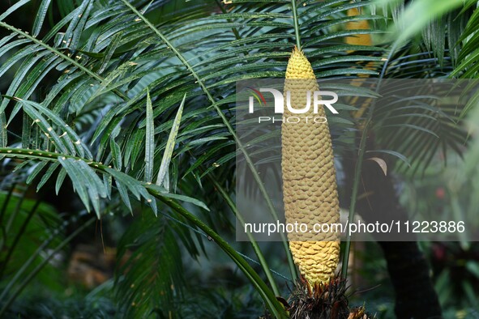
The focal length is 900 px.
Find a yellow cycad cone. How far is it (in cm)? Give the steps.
Pixel: (309, 177)
Endpoints: (297, 49), (318, 282)
Size in the image = sqrt((318 - 297)^2 + (282 - 49)^2) = 234 px
True size ≈ 44.0 cm
Distance from the camera = focal length * true size / size in the image = 900 * 44.0 / 234 = 169.2 cm
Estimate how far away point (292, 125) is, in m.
1.700
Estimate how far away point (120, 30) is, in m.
1.854
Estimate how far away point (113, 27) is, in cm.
187.6
